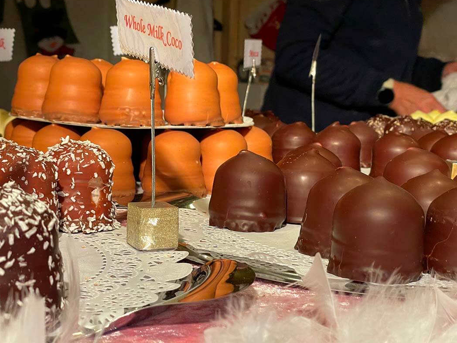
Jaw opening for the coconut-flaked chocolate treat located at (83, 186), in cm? Around 4.5 cm
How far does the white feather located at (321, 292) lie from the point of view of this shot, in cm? Around 59.4 cm
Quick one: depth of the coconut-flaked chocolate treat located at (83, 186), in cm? Around 77.6 cm
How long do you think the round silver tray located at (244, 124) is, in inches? Around 9.9 in
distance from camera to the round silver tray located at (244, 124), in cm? Around 97.2 cm
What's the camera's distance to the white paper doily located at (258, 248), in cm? Around 73.2 cm
